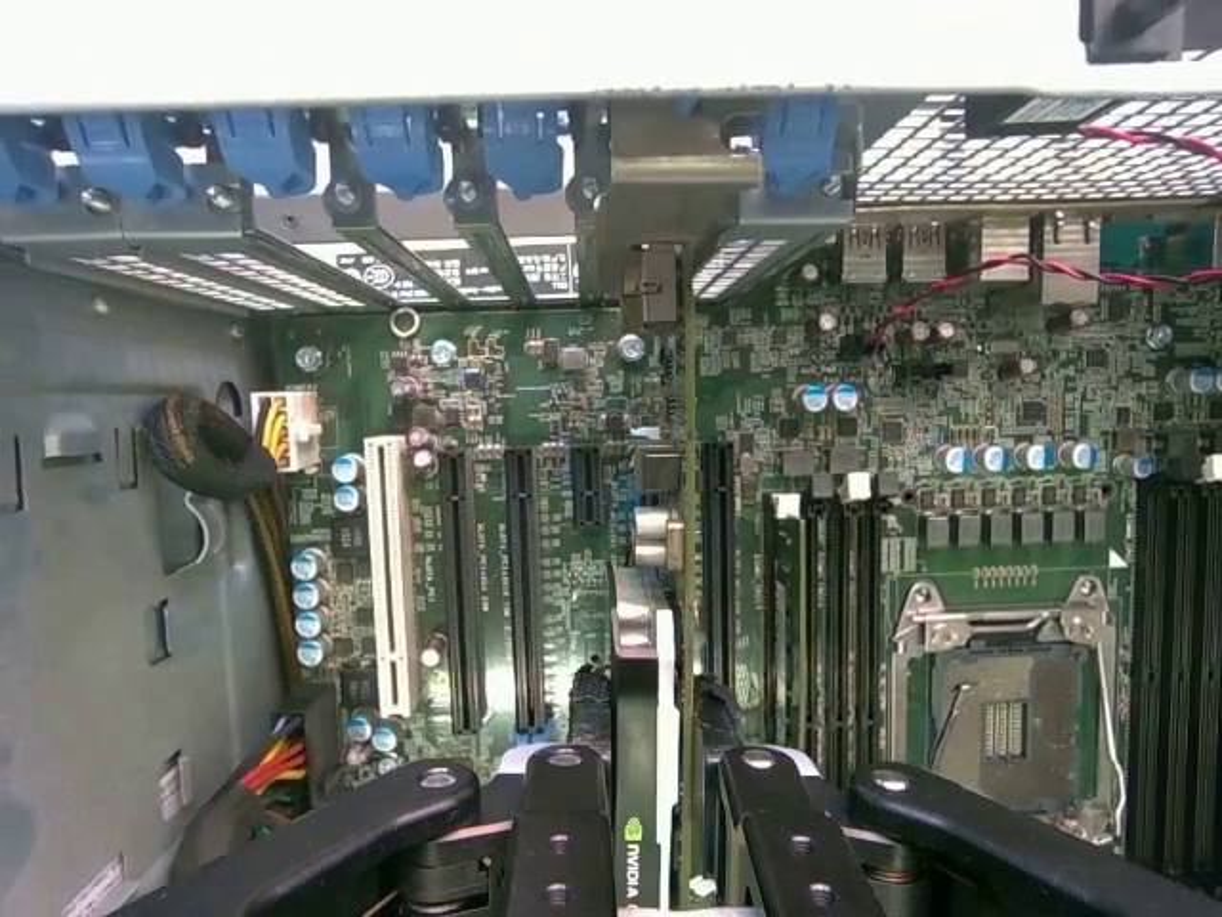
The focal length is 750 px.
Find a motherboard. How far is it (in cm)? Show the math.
Position in the image: (919, 535)
Endpoints: (290, 488), (1160, 557)
Apparent size = sqrt((1160 - 290)^2 + (557 - 488)^2) = 873 px
True size ≈ 28.5 cm
Depth = focal length * true size / apparent size = 750 * 28.5 / 873 = 24.5 cm
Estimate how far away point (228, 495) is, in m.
0.18
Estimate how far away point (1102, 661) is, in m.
0.25
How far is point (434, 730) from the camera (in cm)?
24.5
